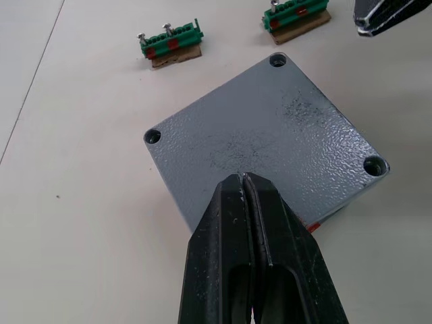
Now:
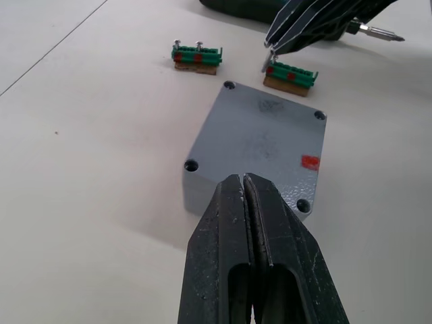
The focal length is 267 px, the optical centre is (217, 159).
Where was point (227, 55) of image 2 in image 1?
[207, 22]
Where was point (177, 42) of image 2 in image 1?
[141, 36]
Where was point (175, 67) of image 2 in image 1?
[153, 66]
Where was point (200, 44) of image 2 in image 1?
[168, 26]
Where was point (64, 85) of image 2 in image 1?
[47, 138]
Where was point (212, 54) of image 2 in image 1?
[188, 31]
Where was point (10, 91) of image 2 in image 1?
[1, 167]
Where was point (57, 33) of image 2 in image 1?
[22, 80]
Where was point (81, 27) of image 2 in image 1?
[42, 61]
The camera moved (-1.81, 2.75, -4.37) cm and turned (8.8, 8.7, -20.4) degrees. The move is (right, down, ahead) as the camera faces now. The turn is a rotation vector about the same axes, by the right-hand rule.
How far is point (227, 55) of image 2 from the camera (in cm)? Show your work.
In image 1: (207, 22)
Lens distortion: small
With the camera's turn undone = (207, 22) rotated by (-8.8, -8.7, 20.4) degrees = (208, 67)
Shift in x = 208 - 227 = -19 px
Pixels from centre = 208 - 217 = -9 px
Depth = (focal length × move right - pixels from centre × move ahead) / shift = (267 × (-1.81) - (-9) × (-4.37)) / (-19) = (-483.27 - 39.33) / (-19) = -522.6 / (-19) = 27.5 cm
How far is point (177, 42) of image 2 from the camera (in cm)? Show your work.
In image 1: (141, 36)
Lens distortion: small
With the camera's turn undone = (141, 36) rotated by (-8.8, -8.7, 20.4) degrees = (143, 53)
Shift in x = 143 - 177 = -34 px
Pixels from centre = 143 - 217 = -74 px
Depth = (focal length × move right - pixels from centre × move ahead) / shift = (267 × (-1.81) - (-74) × (-4.37)) / (-34) = (-483.27 - 323.38) / (-34) = -806.65 / (-34) = 23.7 cm
